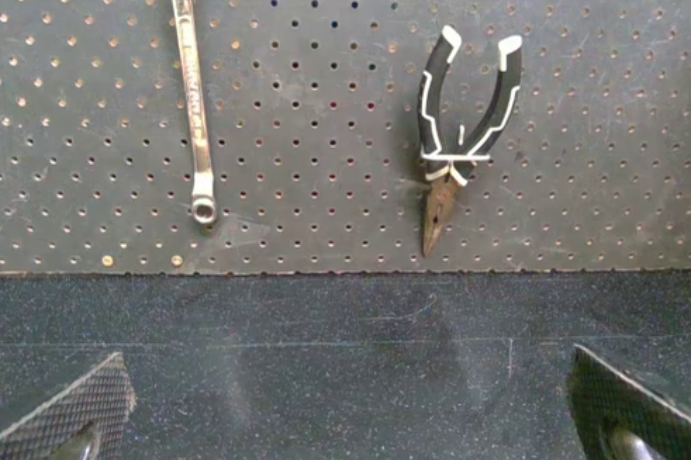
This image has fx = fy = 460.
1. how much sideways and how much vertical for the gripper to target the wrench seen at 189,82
111 mm left and 15 mm up
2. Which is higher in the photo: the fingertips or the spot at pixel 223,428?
the fingertips
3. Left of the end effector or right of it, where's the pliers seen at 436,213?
right
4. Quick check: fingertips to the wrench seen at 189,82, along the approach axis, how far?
224 mm
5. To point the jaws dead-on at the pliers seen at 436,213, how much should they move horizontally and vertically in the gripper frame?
58 mm right and 79 mm down
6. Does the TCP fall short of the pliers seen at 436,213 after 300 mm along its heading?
no
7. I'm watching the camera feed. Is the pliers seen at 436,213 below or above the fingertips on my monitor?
above
